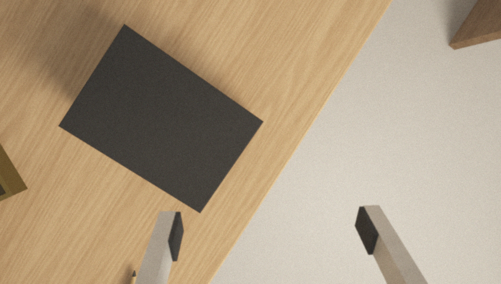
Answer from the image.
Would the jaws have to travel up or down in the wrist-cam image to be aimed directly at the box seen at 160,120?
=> up
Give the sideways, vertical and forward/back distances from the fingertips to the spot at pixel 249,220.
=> 0.6 cm left; 8.7 cm down; 8.5 cm forward
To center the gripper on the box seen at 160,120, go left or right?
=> left
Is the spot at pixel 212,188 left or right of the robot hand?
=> left
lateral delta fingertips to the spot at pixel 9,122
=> 17.9 cm left
